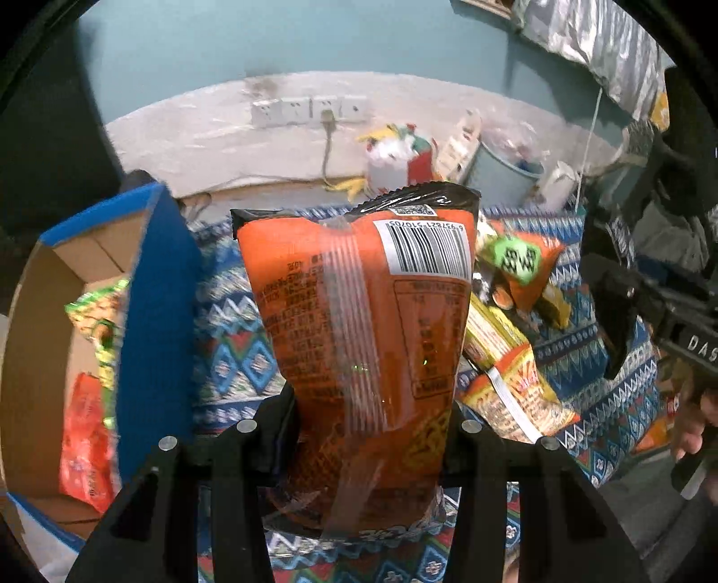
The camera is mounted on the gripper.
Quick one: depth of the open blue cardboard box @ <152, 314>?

15.7 cm.

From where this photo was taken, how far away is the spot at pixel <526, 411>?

17.5 cm.

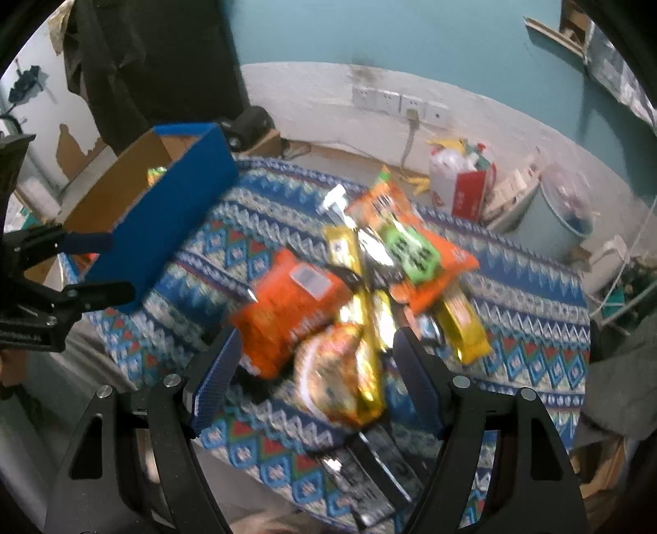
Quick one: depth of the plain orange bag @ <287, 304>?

21.7 cm.

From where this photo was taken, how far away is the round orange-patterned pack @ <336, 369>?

20.1 cm.

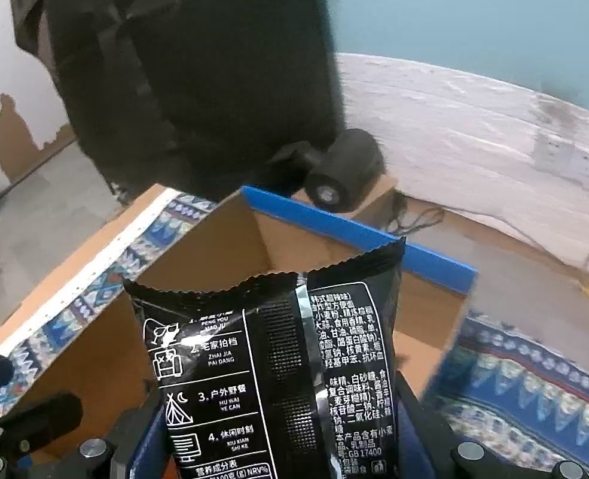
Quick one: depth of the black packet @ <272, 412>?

8.7 cm.

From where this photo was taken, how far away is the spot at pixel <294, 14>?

69.7 cm.

